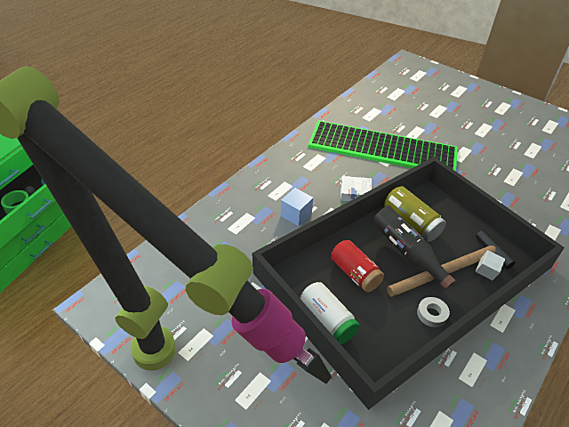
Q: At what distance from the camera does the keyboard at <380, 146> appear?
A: 1.51 meters
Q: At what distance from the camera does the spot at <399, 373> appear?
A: 0.94 meters
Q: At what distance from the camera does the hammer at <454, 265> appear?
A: 1.18 meters
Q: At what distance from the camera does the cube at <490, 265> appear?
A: 1.15 meters
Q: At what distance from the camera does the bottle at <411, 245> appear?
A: 1.16 meters
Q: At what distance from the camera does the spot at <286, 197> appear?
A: 1.28 meters
